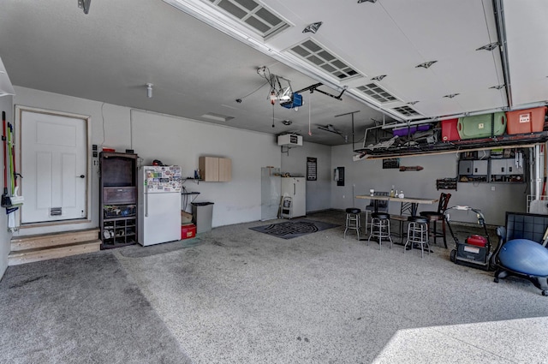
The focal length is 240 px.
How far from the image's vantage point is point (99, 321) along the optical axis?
7.78ft

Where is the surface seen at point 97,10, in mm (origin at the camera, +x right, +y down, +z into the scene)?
(-1680, -1628, 2271)

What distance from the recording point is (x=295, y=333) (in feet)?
7.22

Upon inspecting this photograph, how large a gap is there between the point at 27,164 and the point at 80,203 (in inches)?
41.8

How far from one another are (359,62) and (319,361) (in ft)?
9.56

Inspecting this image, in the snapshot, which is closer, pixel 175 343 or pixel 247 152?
pixel 175 343

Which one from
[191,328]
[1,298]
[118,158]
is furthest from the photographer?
[118,158]

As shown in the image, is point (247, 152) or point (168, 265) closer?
point (168, 265)

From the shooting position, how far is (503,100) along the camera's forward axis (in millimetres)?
3779

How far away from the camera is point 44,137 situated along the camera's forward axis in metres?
4.52

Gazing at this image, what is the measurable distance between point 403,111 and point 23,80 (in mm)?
6728

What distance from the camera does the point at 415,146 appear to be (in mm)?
5824

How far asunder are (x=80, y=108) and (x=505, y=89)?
7263mm

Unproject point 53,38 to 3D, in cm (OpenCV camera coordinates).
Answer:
(-250, -163, 271)

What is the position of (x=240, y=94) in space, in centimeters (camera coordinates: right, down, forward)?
(-63, -164, 448)

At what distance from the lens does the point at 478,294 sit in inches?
116

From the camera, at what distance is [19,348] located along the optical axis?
200 centimetres

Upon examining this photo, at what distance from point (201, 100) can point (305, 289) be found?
13.0 feet

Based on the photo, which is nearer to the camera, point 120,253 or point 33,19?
point 33,19

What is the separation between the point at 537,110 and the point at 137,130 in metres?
7.72

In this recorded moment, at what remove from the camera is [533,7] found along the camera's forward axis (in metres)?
1.74

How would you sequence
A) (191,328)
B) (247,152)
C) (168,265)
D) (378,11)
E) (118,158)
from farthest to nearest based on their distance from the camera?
(247,152) > (118,158) > (168,265) > (191,328) > (378,11)

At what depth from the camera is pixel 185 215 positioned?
5.75 metres
